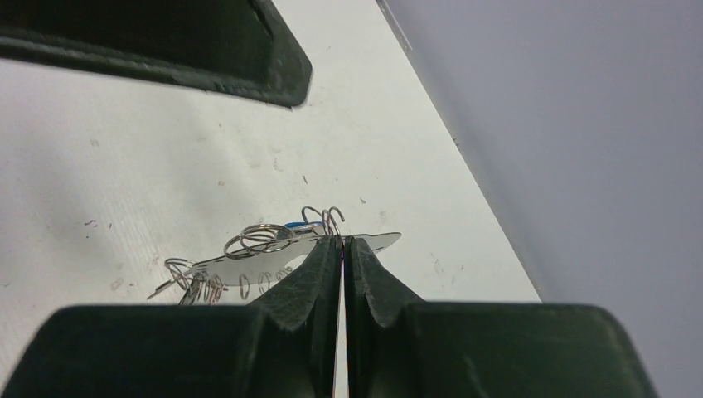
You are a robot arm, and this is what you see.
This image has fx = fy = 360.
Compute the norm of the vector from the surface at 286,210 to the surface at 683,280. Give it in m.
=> 0.604 m
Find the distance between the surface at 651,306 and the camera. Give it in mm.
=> 582 mm
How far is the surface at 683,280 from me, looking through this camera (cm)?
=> 54.1 cm
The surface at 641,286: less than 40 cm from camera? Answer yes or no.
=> No
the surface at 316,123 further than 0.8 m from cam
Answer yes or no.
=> No
